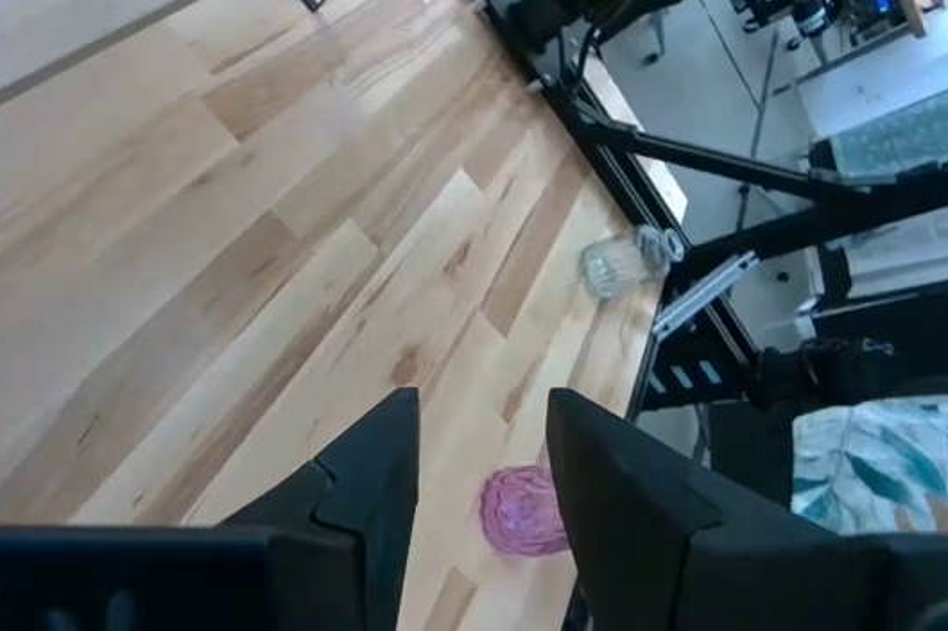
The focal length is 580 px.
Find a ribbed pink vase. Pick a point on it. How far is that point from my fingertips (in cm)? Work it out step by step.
Where the fingertips would meet: pixel (493, 414), depth ≈ 11.0 cm
Ribbed pink vase: pixel (520, 517), depth ≈ 45.2 cm
Ahead = object depth - fingertip depth = 45.2 - 11.0 = 34.2 cm
Right of the fingertips ≈ 5.3 cm
Down from the fingertips ≈ 14.0 cm
Straight-line distance = √(ahead² + right² + down²) = √(34.2² + 5.3² + 14.0²) = 37.3 cm
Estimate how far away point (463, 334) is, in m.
0.495
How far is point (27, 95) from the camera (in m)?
0.315
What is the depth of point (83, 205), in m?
0.320
